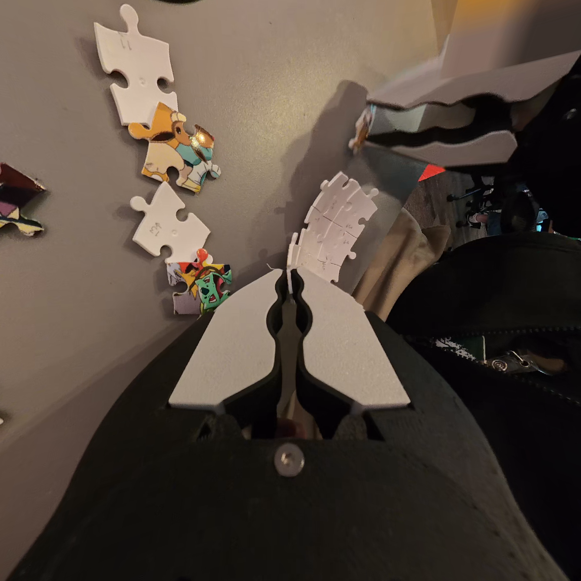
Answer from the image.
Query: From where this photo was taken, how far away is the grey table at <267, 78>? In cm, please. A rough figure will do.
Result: 14cm.
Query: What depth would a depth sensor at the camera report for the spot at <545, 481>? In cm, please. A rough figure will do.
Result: 15cm.
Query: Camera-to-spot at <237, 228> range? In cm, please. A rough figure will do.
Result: 13cm.
